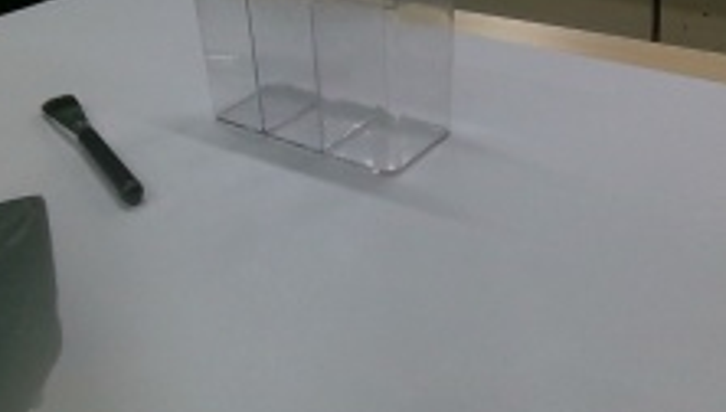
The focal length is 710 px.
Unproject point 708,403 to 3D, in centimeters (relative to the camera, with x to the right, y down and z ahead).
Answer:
(10.4, 6.0, 22.1)

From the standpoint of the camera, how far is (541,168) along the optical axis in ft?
1.12

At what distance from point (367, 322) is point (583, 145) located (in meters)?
0.16

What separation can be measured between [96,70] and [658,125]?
35.7 cm

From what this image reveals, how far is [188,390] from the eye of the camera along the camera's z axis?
0.770 feet

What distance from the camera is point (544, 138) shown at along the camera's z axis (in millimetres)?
365

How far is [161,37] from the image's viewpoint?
52.7cm

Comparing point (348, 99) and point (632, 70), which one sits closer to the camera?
point (348, 99)

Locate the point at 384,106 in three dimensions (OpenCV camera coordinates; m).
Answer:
(0.009, -0.045, 0.321)

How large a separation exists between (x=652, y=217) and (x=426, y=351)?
0.12 meters

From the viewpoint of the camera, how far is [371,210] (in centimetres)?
31.9

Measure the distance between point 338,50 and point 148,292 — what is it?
0.14 m

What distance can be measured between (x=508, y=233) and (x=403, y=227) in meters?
0.04

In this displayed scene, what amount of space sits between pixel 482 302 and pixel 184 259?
0.401 ft

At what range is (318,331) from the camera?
10.06 inches

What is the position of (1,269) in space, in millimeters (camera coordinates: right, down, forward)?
(-38, 7, 74)

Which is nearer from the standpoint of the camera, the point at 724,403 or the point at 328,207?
the point at 724,403

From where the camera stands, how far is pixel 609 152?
1.153 ft

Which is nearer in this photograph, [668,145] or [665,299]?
[665,299]

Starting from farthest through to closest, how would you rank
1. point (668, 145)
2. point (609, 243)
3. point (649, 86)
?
point (649, 86) → point (668, 145) → point (609, 243)

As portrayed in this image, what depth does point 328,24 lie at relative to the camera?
31.6 cm

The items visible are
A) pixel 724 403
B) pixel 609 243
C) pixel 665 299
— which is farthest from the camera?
pixel 609 243

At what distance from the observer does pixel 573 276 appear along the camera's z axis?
275 millimetres
